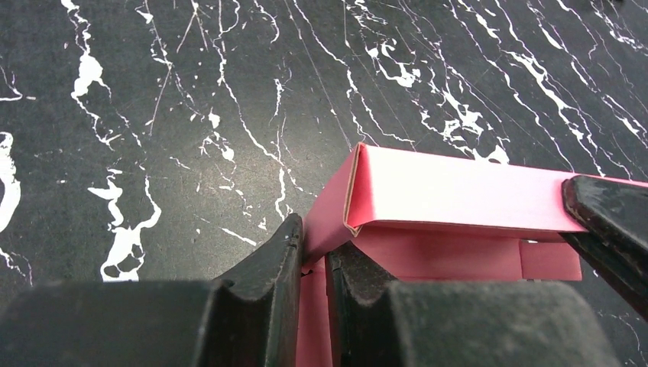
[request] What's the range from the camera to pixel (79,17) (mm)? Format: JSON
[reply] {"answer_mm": 184}
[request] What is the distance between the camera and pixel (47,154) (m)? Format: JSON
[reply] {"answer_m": 0.148}
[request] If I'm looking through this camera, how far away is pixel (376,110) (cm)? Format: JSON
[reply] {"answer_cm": 20.9}
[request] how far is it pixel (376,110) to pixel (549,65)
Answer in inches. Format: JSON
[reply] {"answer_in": 7.4}
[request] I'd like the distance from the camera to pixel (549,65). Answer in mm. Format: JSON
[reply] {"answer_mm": 283}
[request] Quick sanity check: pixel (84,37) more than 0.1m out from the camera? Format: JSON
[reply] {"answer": true}
